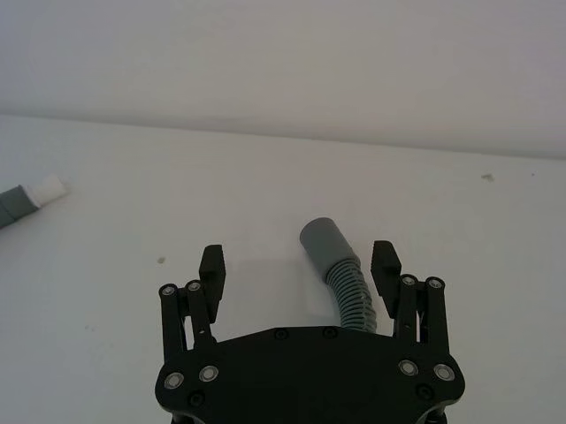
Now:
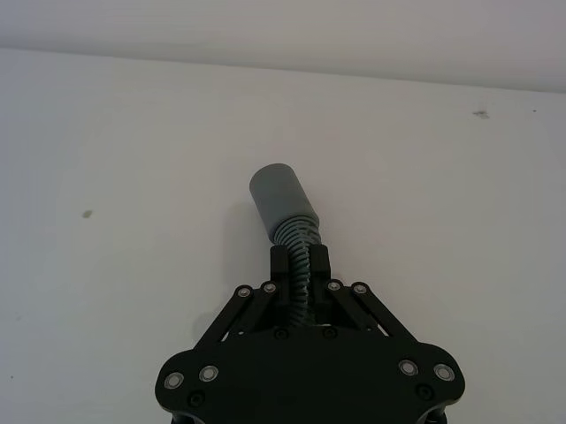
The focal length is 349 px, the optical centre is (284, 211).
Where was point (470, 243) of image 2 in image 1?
[486, 287]
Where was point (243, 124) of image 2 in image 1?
[287, 186]
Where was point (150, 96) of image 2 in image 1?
[207, 161]
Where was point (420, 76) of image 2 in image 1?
[434, 145]
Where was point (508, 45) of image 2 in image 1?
[507, 122]
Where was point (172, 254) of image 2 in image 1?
[234, 294]
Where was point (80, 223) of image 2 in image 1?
[154, 268]
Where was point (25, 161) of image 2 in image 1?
[106, 215]
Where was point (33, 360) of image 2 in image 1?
[122, 382]
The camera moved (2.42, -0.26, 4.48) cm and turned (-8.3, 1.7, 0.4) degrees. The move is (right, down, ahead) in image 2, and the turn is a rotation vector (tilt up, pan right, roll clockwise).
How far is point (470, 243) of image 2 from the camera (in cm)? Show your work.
Match in image 1: (486, 287)
Lens distortion: small
Without the rotation = (486, 287) rotated by (8.3, -1.7, -0.4) degrees = (469, 233)
Shift in y = 233 - 243 = -10 px
Pixels from centre = 233 - 211 = 22 px
Depth = (focal length × move down - pixels from centre × move ahead) / shift = (349 × (-0.26) - 22 × 4.48) / (-10) = (-90.74 - 98.56) / (-10) = -189.3 / (-10) = 18.9 cm
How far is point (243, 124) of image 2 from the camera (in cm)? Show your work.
Match in image 1: (287, 186)
Lens distortion: small
Without the rotation = (287, 186) rotated by (8.3, -1.7, -0.4) degrees = (276, 134)
Shift in x = 276 - 243 = 33 px
Pixels from centre = 276 - 284 = -8 px
Depth = (focal length × move right - pixels from centre × move ahead) / shift = (349 × 2.42 - (-8) × 4.48) / 33 = (844.58 - (-35.84)) / 33 = 880.42 / 33 = 26.7 cm
